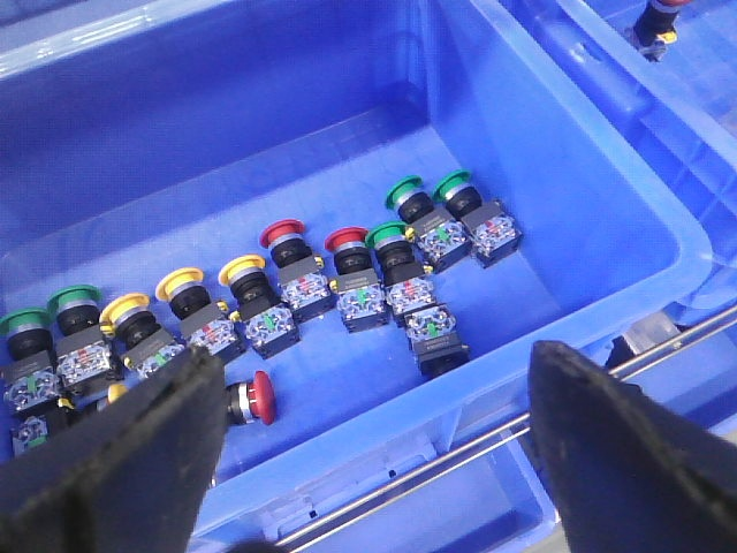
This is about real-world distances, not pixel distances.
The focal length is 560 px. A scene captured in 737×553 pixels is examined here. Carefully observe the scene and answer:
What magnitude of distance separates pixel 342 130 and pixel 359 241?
5.50 inches

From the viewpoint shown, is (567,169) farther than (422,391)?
Yes

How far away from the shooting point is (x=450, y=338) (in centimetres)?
39.9

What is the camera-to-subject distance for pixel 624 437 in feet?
0.26

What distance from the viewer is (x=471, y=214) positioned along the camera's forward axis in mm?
446

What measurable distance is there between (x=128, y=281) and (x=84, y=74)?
167 mm

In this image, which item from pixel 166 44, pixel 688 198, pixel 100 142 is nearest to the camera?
pixel 688 198

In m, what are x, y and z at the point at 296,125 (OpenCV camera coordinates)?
(-0.067, -0.115, 0.517)

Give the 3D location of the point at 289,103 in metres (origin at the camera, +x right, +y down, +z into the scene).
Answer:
(-0.070, -0.129, 0.493)

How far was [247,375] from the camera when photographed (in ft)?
1.40

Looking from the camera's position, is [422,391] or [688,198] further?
[688,198]

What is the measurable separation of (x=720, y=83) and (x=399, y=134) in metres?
0.31

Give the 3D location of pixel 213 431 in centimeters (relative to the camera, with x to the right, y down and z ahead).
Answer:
(-2.8, 3.3, 10.4)

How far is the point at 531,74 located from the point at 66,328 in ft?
1.22

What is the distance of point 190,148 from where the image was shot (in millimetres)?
484

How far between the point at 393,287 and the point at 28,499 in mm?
365

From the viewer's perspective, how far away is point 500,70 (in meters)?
0.38

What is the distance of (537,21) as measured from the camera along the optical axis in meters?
0.40

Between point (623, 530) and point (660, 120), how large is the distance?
307 millimetres

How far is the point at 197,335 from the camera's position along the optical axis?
41.3 centimetres

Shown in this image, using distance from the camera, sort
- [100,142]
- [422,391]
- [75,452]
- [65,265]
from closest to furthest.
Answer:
[75,452], [422,391], [100,142], [65,265]

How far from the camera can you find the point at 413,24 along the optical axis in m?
0.47
